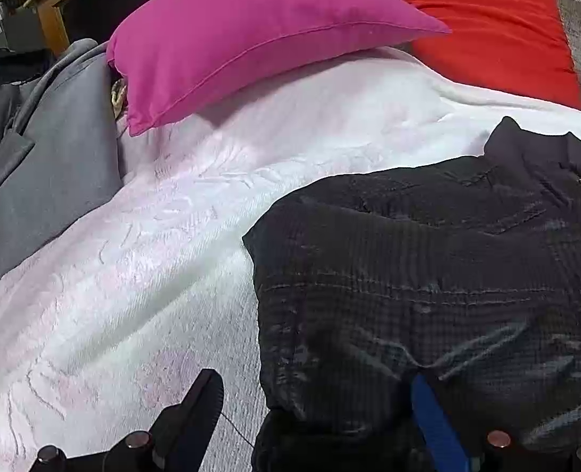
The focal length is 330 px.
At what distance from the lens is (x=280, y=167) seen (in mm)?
317

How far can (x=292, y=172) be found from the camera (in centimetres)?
29.7

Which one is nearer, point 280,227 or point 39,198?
point 280,227

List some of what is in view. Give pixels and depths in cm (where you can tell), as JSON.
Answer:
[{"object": "red pillow", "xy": [492, 23]}, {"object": "pink pillow", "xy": [240, 40], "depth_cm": 27.4}, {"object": "white blanket", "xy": [111, 296], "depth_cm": 21.3}]

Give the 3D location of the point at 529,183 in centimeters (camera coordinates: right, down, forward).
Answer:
(18.5, -5.0, 20.7)

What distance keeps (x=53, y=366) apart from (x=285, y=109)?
345mm

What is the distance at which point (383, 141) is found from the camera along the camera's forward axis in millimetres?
326

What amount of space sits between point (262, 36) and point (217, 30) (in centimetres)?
4.4

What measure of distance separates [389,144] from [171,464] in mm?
323

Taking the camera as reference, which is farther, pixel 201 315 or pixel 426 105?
pixel 426 105

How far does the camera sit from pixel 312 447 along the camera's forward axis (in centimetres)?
9.2

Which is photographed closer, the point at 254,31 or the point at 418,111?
the point at 254,31

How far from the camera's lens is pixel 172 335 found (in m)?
0.178

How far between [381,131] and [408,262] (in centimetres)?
25.4

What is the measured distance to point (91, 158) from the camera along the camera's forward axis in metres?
0.357

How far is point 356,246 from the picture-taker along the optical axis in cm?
14.4

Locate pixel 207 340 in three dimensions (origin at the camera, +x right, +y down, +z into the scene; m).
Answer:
(-0.047, 0.057, 0.171)

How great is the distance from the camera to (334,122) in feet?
1.174
